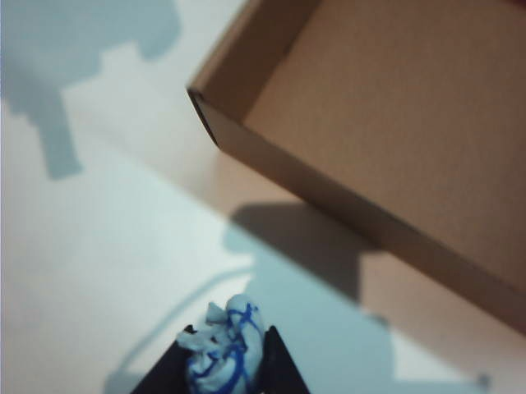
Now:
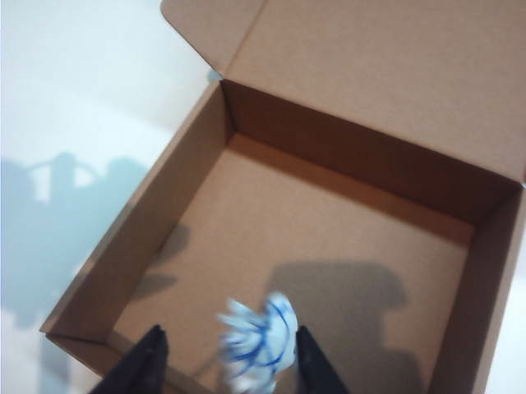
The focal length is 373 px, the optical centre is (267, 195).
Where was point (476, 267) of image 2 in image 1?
out of view
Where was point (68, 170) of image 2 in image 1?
out of view
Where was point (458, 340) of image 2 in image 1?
out of view
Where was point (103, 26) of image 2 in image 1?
out of view
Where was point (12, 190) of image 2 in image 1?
out of view
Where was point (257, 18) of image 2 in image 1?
out of view
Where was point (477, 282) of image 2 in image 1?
out of view
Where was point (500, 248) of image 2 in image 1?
out of view
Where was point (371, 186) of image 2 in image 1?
out of view
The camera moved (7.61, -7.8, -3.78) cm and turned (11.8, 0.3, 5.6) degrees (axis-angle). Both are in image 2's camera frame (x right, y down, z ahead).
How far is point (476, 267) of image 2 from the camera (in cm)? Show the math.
Same point in image 1: out of view, so can't triangulate
Depth by eye ≈ 22.9 cm
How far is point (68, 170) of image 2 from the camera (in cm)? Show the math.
Same point in image 1: out of view, so can't triangulate
Depth by eye ≈ 30.8 cm
